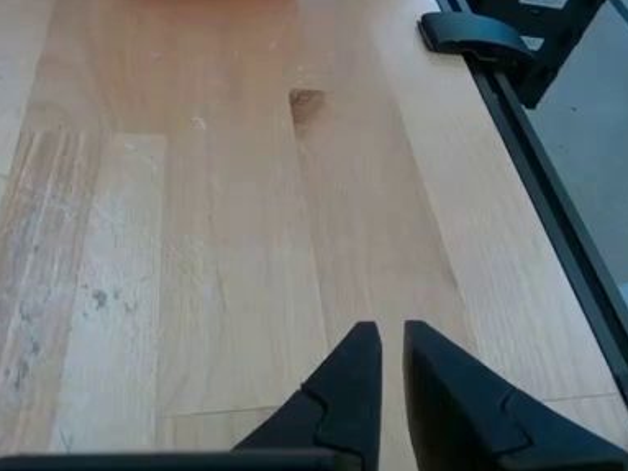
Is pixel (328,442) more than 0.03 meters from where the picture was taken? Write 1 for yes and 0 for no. 1
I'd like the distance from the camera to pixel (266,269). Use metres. Roughly 0.167 meters from the viewpoint.
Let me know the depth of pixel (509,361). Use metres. Looks like 0.161 meters.
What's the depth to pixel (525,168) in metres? Depth: 0.220 meters.
